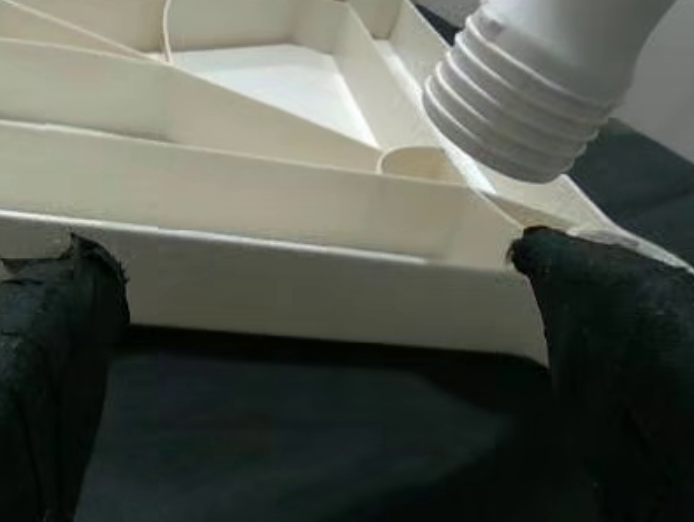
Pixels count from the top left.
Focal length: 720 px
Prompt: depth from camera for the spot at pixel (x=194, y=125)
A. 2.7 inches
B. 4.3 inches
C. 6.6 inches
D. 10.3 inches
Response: D.

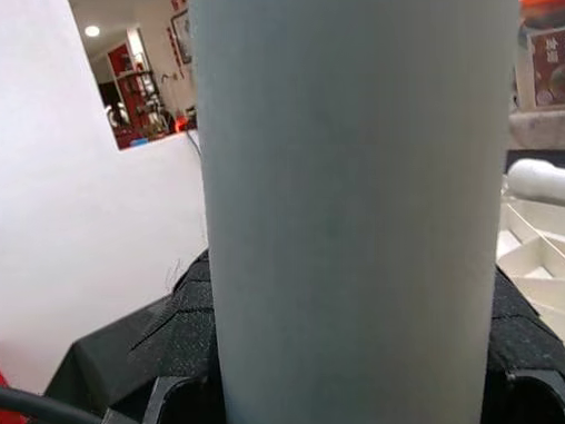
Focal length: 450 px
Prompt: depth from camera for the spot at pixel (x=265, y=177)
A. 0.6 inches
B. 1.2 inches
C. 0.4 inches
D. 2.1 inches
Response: D.

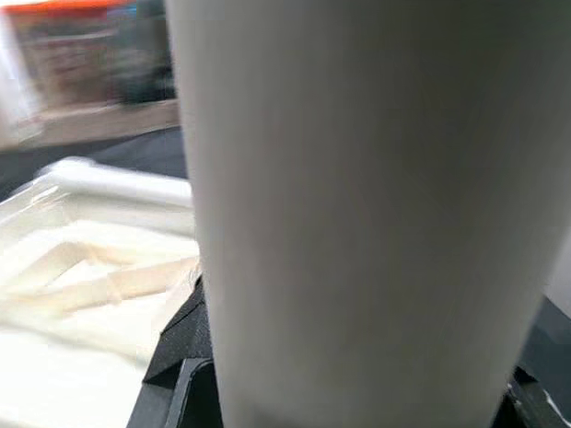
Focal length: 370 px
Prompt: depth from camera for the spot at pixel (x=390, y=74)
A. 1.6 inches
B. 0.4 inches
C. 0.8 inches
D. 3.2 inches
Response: A.

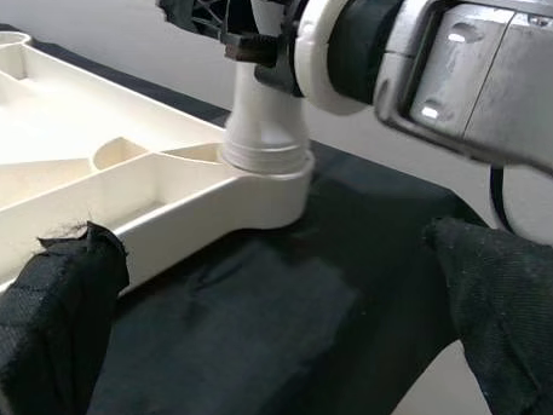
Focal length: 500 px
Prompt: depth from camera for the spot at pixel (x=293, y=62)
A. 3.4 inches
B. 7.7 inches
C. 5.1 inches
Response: B.

